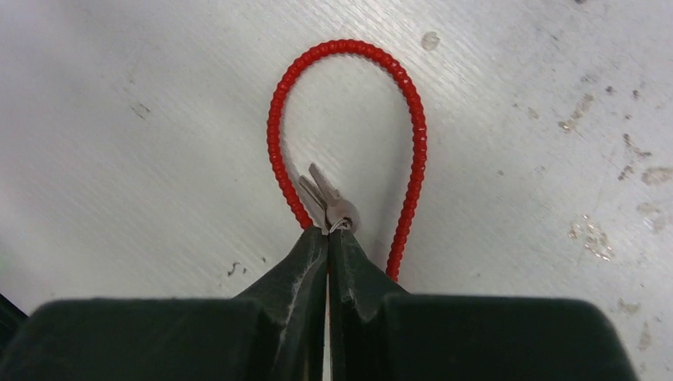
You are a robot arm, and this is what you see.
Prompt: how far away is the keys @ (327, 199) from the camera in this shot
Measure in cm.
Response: Depth: 15.9 cm.

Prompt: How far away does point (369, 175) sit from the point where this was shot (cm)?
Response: Estimated at 15.6 cm.

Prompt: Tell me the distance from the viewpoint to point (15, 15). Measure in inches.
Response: I'd say 6.4 in.

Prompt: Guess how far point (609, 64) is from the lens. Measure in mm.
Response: It's roughly 134 mm from the lens.

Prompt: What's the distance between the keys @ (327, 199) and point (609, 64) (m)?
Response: approx 0.117 m

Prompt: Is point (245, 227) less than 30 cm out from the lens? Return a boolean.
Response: True

